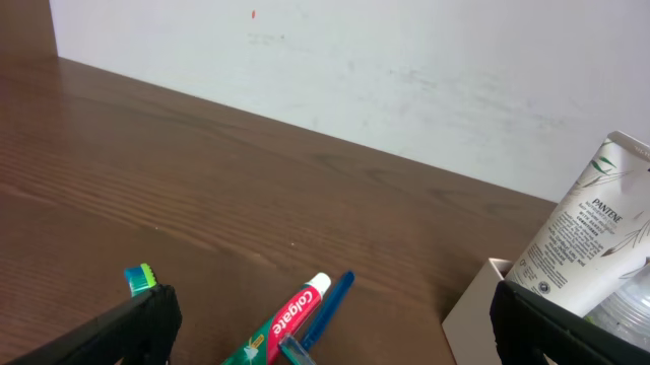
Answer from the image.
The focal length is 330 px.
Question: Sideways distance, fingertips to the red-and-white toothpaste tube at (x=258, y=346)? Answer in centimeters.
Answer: 4.9 centimeters left

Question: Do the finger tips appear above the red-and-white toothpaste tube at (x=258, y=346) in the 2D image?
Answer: yes

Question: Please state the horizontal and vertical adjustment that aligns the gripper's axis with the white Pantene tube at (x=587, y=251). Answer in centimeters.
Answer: 16.2 centimeters right and 5.5 centimeters down

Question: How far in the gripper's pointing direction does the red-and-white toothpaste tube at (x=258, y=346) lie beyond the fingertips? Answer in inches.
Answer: 3.5 inches

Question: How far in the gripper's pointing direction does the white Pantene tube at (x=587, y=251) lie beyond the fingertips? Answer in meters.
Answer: 0.093 meters

